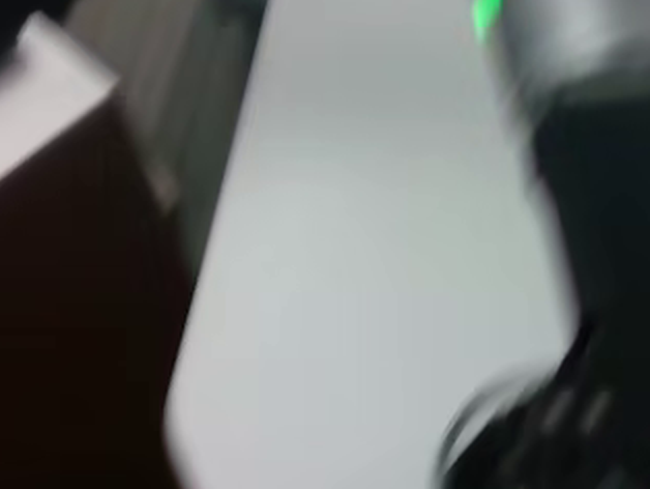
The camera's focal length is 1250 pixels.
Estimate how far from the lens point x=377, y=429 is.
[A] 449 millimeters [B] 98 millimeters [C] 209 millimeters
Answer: [A]
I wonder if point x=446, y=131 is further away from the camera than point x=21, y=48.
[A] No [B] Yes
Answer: [A]
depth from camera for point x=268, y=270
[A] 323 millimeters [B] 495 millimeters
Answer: [B]
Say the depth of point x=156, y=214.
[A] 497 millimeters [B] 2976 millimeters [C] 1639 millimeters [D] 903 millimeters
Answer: [D]
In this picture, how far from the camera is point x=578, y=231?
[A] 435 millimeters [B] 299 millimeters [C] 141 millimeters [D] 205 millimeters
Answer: [B]
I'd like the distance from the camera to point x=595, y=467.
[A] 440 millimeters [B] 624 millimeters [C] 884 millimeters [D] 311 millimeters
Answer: [D]
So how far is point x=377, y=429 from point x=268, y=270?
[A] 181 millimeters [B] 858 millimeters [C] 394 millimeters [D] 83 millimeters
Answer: [D]
